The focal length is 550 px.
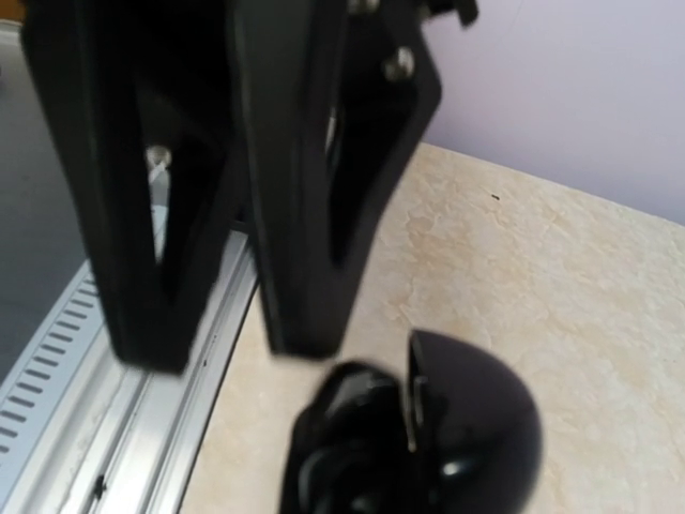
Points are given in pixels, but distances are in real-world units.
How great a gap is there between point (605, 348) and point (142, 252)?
466mm

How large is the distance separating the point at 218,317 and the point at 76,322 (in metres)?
0.100

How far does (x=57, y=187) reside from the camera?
45.0 cm

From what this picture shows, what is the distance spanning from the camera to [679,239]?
669 mm

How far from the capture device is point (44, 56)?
0.094 meters

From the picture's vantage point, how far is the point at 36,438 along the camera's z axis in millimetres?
282

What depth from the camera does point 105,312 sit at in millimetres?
90

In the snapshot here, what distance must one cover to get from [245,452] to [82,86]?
26.7 cm

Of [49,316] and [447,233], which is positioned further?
[447,233]

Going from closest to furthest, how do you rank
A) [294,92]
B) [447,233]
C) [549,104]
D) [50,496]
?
[294,92] → [50,496] → [447,233] → [549,104]

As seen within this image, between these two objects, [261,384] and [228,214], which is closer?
[228,214]

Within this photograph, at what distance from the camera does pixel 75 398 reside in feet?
1.013

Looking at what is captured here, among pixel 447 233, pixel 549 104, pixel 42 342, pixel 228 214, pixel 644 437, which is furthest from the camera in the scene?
pixel 549 104

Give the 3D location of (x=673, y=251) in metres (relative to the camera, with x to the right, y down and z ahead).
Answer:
(0.434, -0.008, 0.637)

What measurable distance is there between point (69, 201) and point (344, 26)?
1.396 ft

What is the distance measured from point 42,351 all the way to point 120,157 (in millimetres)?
287

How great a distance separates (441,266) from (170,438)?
0.946 feet

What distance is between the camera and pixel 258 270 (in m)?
0.079

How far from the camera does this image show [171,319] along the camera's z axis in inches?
4.00

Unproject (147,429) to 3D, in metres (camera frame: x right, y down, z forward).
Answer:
(-0.113, 0.103, 0.307)

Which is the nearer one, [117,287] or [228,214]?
[117,287]

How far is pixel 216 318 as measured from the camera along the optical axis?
387mm

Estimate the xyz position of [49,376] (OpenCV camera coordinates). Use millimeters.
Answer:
(-180, 75, 315)
